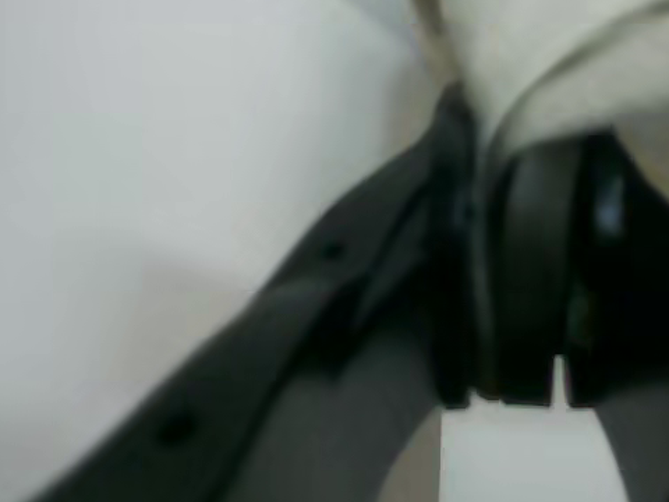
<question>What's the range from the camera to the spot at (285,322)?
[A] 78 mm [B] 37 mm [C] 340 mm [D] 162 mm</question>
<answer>[A]</answer>
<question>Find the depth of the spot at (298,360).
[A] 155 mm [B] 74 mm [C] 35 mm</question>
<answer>[B]</answer>
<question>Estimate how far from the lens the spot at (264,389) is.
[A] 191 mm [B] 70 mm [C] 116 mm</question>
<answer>[B]</answer>
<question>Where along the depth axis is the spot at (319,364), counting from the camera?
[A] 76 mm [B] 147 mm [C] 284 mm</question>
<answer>[A]</answer>
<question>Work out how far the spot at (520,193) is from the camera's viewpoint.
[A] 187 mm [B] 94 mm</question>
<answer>[B]</answer>
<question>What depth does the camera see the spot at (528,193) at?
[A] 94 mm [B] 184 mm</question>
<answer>[A]</answer>
